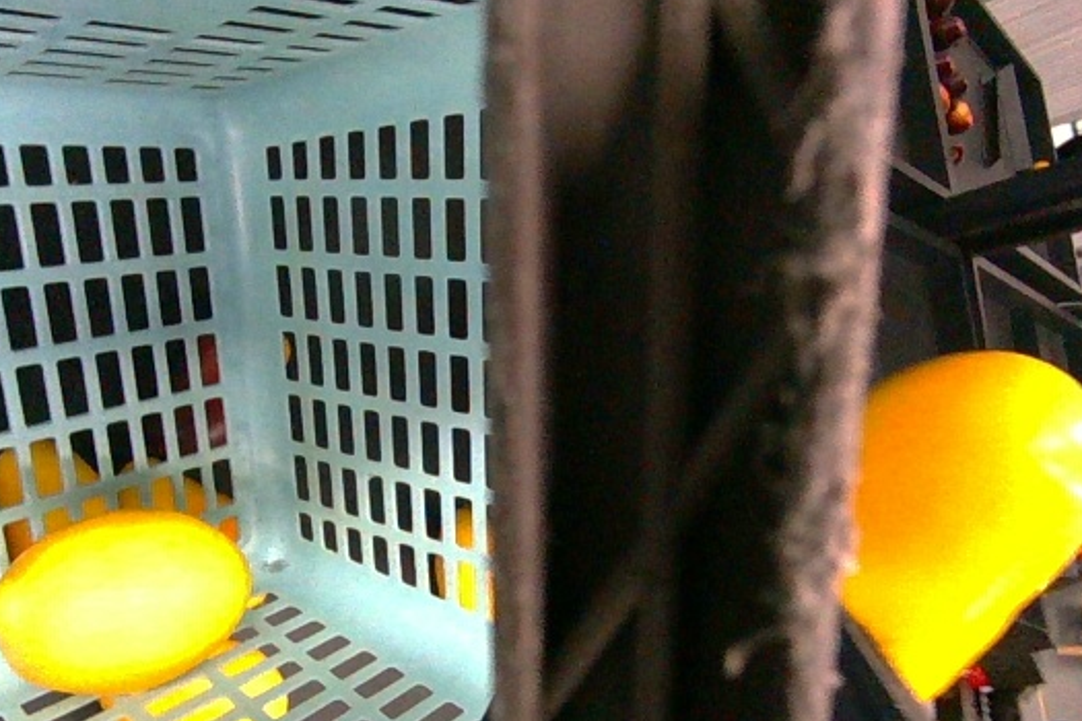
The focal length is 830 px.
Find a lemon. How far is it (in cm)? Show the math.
Pixel: (120, 604)
Opposite edges: (75, 524), (168, 680)
Apparent span = √((168 − 75)² + (680 − 524)²) = 182 px
Real span ≈ 6.2 cm
Depth = focal length × real span / apparent span = 830 × 6.2 / 182 = 28.3 cm
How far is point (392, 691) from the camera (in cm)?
30.0
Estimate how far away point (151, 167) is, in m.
0.308
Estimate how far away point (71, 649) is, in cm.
26.4
